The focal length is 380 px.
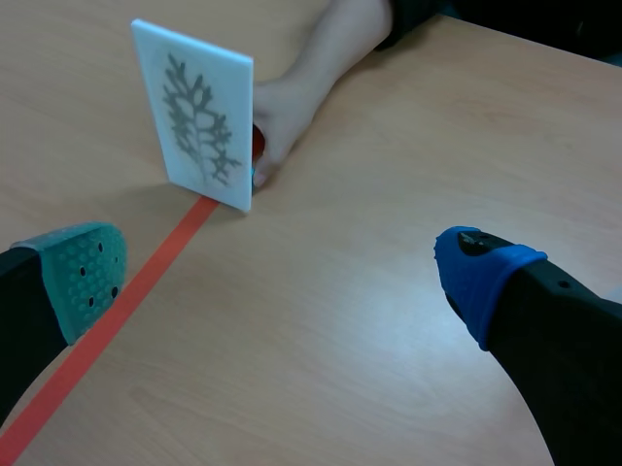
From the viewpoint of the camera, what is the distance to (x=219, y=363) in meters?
0.302

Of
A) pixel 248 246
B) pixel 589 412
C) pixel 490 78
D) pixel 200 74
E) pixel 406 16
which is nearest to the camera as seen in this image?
pixel 589 412

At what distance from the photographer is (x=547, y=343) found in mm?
74

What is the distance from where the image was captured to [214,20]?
530 mm

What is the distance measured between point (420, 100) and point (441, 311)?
26.8 centimetres

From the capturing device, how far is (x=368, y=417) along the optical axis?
0.289 meters

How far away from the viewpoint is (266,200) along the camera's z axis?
38.2cm

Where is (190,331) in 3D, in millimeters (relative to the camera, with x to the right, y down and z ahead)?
(-105, 83, 313)

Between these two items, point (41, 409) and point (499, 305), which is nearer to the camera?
point (499, 305)

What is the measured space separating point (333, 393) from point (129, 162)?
30.7cm

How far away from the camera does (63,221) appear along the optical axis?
35.8cm

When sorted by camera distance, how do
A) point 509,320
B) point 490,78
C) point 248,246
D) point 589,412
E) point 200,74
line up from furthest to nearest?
1. point 490,78
2. point 248,246
3. point 200,74
4. point 509,320
5. point 589,412

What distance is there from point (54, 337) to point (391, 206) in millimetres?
332

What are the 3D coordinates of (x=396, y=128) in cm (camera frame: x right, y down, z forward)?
(9.1, -11.9, 44.1)

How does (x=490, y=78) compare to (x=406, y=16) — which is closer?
(x=406, y=16)

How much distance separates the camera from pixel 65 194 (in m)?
0.374

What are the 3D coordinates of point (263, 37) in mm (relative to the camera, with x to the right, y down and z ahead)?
(-73, -265, 516)

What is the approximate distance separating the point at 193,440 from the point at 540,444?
26.1 cm

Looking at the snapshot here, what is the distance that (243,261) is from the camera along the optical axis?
13.67 inches

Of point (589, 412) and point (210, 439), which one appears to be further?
point (210, 439)

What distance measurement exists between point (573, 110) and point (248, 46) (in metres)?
0.427

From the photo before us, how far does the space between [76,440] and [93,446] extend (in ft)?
0.044

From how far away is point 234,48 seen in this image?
1.639 feet
